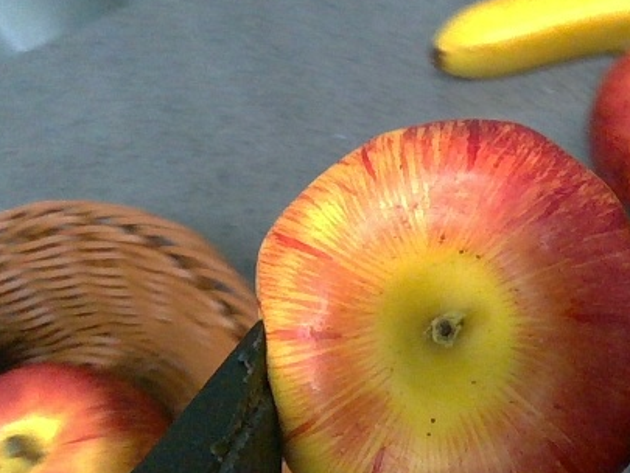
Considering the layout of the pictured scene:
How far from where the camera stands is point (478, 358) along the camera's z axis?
8.2 cm

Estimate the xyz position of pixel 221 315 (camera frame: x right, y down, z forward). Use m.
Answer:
(-0.031, 0.026, 0.214)

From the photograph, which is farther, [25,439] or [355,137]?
[355,137]

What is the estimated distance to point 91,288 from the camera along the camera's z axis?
0.883 ft

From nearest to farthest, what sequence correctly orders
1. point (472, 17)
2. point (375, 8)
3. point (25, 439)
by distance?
1. point (25, 439)
2. point (472, 17)
3. point (375, 8)

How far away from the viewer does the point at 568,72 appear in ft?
1.020

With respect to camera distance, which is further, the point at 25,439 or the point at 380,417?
the point at 25,439

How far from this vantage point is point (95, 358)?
0.284 m

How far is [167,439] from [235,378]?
0.011 m

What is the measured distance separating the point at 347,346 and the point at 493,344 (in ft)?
0.064

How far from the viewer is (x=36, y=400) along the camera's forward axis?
213 millimetres

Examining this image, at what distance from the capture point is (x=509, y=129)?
0.291 feet

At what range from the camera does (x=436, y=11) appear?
1.187 feet

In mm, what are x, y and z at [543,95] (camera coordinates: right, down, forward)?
(119, -73, 308)

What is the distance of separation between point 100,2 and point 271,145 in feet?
0.726

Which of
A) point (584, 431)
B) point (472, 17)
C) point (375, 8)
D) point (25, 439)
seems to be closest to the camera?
point (584, 431)

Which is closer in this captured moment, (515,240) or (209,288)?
(515,240)

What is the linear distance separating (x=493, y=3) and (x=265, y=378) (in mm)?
276

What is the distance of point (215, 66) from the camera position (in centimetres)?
38.9

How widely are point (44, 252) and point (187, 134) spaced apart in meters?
0.122

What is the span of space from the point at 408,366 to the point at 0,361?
0.253 m

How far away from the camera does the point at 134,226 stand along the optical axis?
0.246 m

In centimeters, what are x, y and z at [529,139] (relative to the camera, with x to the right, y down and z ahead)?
(3.2, -1.4, 8.8)
